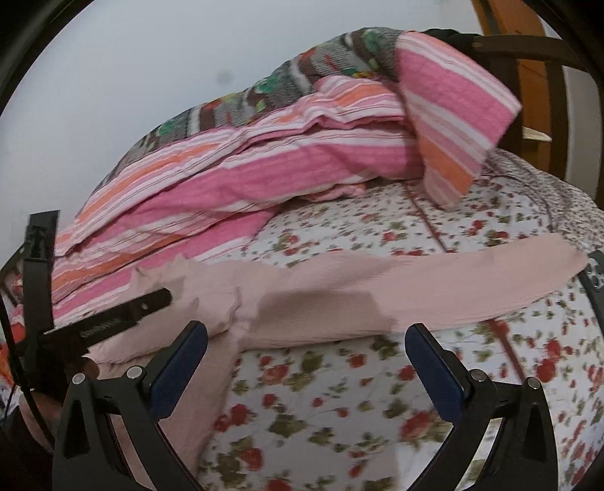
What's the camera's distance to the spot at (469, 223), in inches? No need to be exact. 10 in
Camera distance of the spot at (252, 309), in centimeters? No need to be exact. 24 cm
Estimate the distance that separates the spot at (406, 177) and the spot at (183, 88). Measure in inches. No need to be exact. 24 in
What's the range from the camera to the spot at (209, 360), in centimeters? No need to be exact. 20 cm
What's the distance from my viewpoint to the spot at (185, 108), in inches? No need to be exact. 18 in
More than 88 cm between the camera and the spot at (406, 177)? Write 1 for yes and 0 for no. 0
